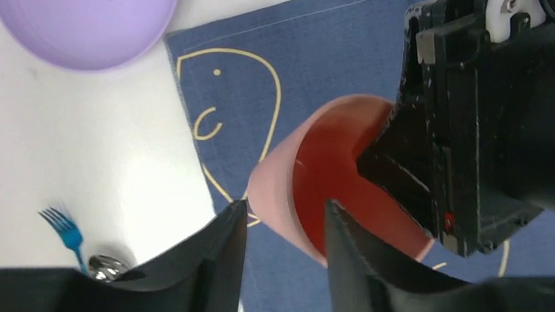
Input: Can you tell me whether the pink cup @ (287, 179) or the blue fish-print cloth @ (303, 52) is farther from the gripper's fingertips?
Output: the blue fish-print cloth
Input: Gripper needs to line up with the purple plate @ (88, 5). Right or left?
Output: left
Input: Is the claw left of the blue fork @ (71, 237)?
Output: no
